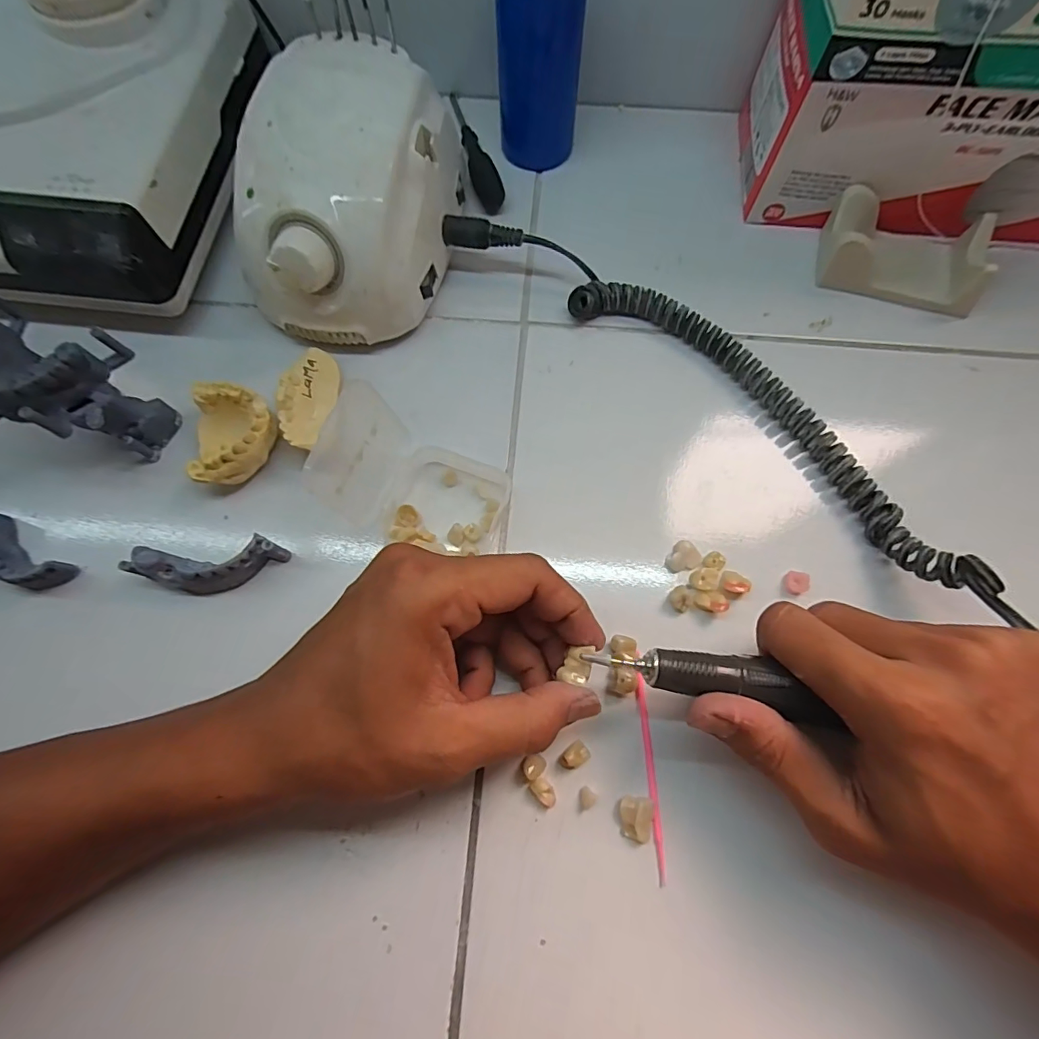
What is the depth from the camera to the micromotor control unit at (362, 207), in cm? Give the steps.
Opposite edges: (349, 31), (349, 345)
Actual span across the view ≈ 17.4 cm
Span in pixels = 345 - 31 = 314 px
Focal length ≈ 500 px
Distance = focal length * actual span / span in pixels = 500 * 17.4 / 314 = 27.7 cm
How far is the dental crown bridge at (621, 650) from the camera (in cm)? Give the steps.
Opposite edges: (622, 635), (620, 697)
Actual span across the view ≈ 3.0 cm
Span in pixels = sqrt((622 - 620)^2 + (697 - 635)^2) = 62 px
Distance = focal length * actual span / span in pixels = 500 * 3.0 / 62 = 24.2 cm
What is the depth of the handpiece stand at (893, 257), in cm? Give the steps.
Opposite edges: (821, 232), (997, 269)
Actual span across the view ≈ 10.7 cm
Span in pixels = sqrt((997 - 821)^2 + (269 - 232)^2) = 180 px
Distance = focal length * actual span / span in pixels = 500 * 10.7 / 180 = 29.7 cm
